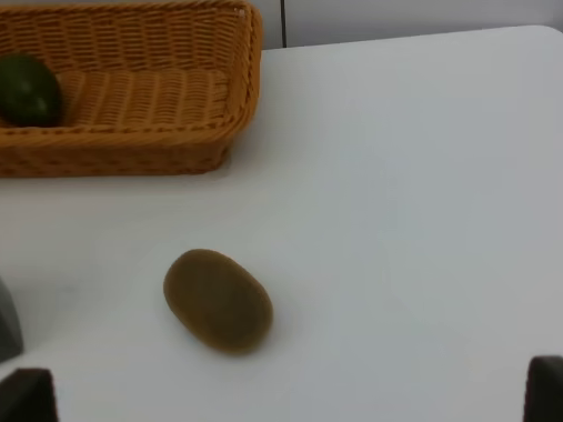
What's the camera's distance to point (151, 142)?
503 mm or so.
How far does point (486, 14) sit from point (289, 100)?
Just about 243 mm.
Could you estimate how far point (170, 345) is from the camera?
Looks like 445 mm.
Estimate depth: point (375, 400).
The camera is 410 mm from point (375, 400).
Find how much deeper point (289, 100) is than point (161, 304) in this image.
Roughly 166 mm farther from the camera.
